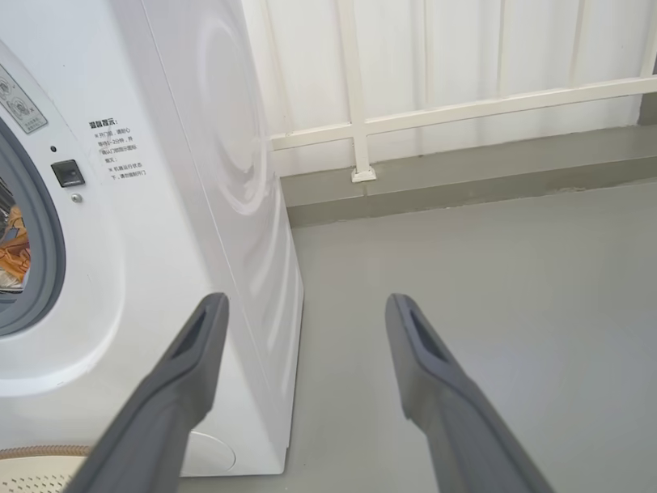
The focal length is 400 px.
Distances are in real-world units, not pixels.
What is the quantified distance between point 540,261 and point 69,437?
893 millimetres

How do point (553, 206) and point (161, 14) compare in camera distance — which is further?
point (553, 206)

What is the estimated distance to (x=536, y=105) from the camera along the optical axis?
3.518ft

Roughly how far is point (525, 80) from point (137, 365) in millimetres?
1128

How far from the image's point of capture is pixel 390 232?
1.066 metres

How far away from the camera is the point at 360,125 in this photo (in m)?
1.042

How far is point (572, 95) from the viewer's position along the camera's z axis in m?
1.068

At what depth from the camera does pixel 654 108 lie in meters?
1.197

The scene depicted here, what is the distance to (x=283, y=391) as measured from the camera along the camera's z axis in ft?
1.869

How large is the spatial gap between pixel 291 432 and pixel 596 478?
0.387 meters

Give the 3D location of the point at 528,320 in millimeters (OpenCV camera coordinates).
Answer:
(350, 131, 727)

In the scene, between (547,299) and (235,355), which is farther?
(547,299)

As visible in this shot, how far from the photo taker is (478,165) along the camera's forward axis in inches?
45.67

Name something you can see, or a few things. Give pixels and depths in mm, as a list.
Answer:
- orange clothing [9,252]: 481 mm
- white railing [505,104]: 1059 mm

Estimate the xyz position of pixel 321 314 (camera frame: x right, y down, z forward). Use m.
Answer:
(-0.015, 0.139, 0.817)

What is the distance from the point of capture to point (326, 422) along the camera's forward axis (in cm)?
60.2

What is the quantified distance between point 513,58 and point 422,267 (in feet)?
1.975

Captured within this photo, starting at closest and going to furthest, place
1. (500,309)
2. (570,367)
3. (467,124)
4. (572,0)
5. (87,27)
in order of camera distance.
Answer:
1. (87,27)
2. (570,367)
3. (500,309)
4. (572,0)
5. (467,124)
